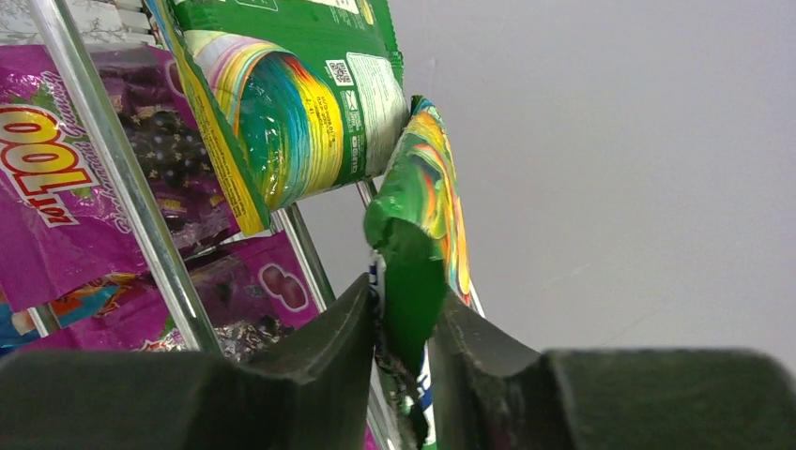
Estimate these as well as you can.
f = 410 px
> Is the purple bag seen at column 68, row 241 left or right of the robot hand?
left
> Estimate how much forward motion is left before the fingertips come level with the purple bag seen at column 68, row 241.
4.5 cm
